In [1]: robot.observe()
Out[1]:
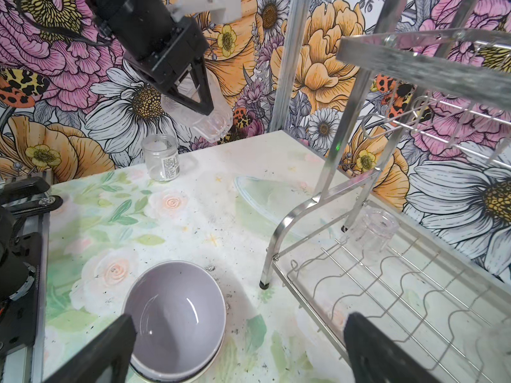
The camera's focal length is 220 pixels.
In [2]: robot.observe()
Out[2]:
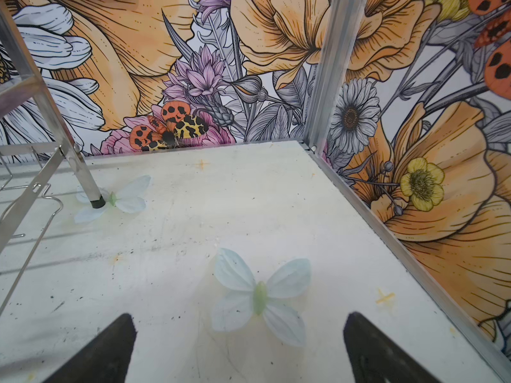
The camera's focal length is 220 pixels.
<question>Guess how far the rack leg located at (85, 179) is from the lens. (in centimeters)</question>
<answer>Close to 25.4 centimeters.</answer>
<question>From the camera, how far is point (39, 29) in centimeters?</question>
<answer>Around 28.9 centimeters.</answer>
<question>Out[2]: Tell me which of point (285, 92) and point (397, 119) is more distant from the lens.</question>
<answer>Probably point (285, 92).</answer>
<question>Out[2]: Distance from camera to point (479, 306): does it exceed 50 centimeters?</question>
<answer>no</answer>
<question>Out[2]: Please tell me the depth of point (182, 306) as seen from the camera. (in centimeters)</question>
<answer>Point (182, 306) sits about 19.3 centimeters away.</answer>
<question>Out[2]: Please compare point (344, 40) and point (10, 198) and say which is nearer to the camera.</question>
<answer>That would be point (10, 198).</answer>
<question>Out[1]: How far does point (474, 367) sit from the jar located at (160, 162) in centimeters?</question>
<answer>Around 64.0 centimeters, point to point.</answer>
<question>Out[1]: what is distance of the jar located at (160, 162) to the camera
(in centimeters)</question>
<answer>It's roughly 49.5 centimeters from the lens.</answer>
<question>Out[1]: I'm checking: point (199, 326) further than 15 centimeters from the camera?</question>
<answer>yes</answer>
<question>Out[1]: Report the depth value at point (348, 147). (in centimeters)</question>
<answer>It's roughly 66.6 centimeters from the lens.</answer>
